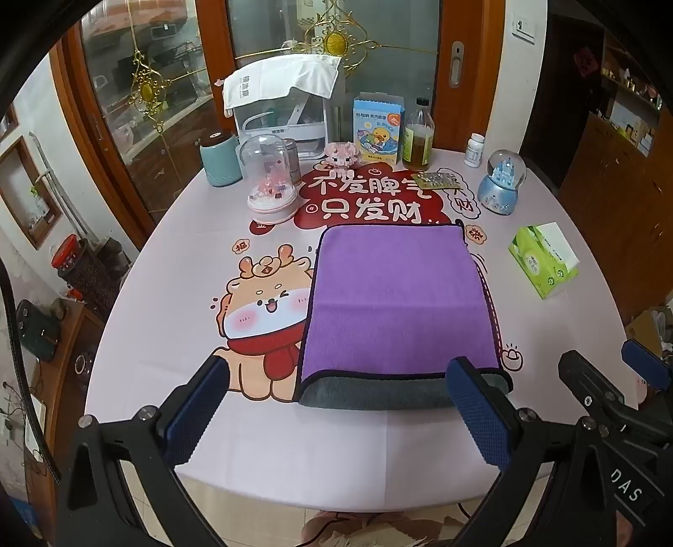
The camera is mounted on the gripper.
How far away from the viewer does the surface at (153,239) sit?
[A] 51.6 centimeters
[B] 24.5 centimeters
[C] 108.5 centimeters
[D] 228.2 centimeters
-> [A] 51.6 centimeters
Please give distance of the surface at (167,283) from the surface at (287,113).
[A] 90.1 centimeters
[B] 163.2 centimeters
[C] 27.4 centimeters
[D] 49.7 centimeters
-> [D] 49.7 centimeters
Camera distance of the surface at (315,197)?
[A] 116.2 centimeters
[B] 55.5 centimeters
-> [B] 55.5 centimeters
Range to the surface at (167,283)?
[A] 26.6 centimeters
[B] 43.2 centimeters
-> [B] 43.2 centimeters
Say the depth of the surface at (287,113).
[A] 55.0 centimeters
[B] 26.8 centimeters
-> [A] 55.0 centimeters
